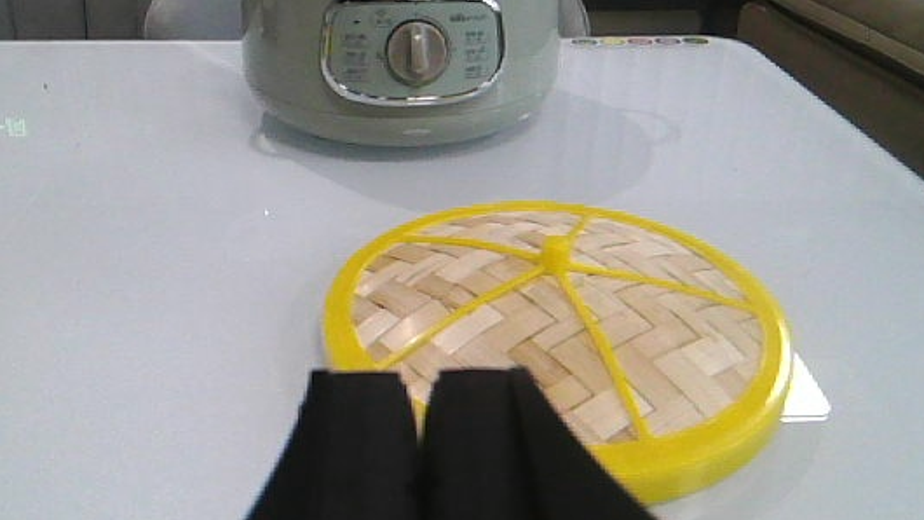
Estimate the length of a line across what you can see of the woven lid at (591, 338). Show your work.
Real span ≈ 21.3 cm
Edges: (365, 250), (779, 412)
Apparent span = √((779 − 365)² + (412 − 250)²) = 445 px
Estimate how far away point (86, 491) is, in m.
0.338
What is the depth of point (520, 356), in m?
0.363
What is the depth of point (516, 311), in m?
0.384
